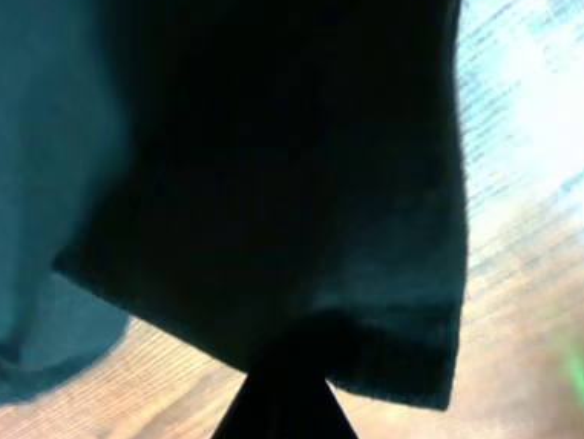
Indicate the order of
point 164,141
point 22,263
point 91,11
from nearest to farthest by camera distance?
point 91,11 < point 164,141 < point 22,263

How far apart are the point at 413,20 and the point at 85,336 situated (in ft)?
0.468

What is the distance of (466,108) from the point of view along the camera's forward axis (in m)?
0.106

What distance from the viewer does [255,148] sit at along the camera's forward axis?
110 mm

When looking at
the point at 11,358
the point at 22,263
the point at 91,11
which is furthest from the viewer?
the point at 11,358

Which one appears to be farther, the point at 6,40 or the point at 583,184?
the point at 583,184

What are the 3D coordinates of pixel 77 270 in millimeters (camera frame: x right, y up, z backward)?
(-60, -14, -139)

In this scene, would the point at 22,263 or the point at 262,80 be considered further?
the point at 22,263

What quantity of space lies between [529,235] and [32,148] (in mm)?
128

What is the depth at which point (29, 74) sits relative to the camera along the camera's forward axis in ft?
0.318

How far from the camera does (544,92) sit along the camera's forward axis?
0.340 feet

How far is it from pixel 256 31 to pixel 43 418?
8.35 inches

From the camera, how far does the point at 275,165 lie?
0.368 feet

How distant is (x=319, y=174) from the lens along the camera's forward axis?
114mm

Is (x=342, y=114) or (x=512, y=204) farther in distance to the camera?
(x=512, y=204)

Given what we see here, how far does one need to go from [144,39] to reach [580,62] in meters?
0.086

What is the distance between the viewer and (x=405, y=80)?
0.099m

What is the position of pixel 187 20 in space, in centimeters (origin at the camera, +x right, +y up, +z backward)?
(-1.9, 3.7, -9.0)

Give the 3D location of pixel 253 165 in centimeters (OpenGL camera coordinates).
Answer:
(-0.9, 1.2, -11.2)

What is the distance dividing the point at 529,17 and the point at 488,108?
0.066ft

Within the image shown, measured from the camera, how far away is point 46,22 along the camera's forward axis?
0.293 ft

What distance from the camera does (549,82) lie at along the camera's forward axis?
0.333 ft

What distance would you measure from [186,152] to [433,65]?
2.19 inches
